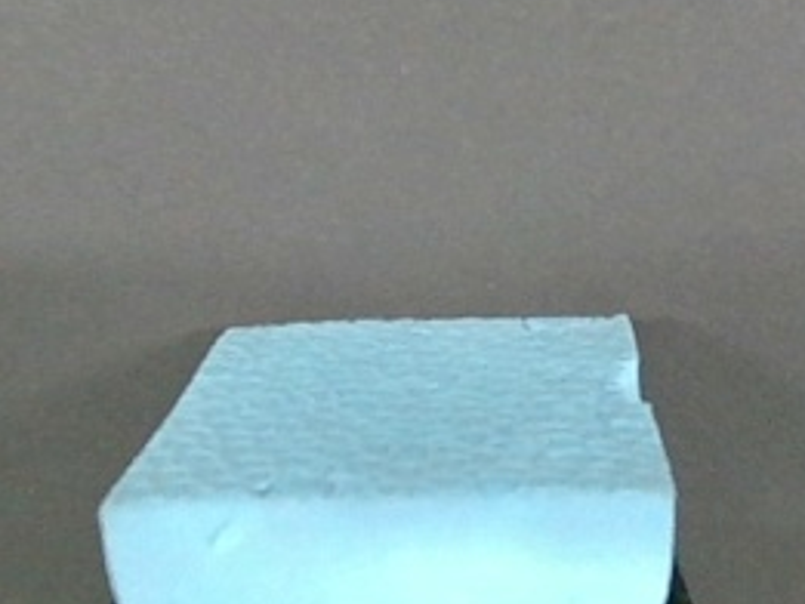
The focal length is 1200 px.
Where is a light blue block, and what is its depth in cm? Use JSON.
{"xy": [387, 540], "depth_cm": 11.7}
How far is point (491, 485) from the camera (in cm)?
11.9
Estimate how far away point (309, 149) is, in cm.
17.3
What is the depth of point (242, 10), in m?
0.17
